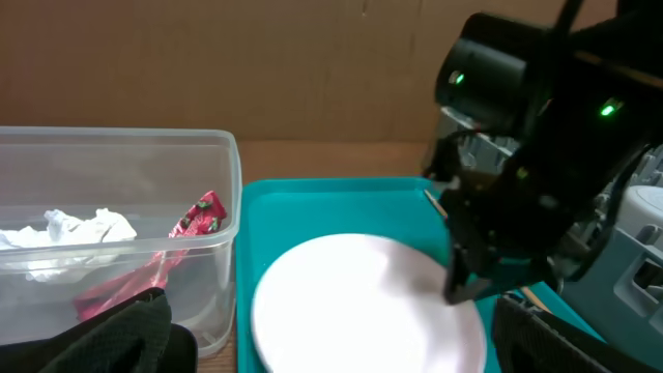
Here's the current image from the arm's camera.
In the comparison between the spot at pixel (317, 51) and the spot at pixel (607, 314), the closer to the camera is the spot at pixel (607, 314).
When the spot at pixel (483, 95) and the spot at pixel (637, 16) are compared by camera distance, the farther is the spot at pixel (483, 95).
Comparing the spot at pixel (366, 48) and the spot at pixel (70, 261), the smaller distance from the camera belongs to the spot at pixel (70, 261).
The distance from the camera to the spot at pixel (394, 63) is 59.2 cm.
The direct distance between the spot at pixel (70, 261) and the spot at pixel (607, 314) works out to 40.9 cm.
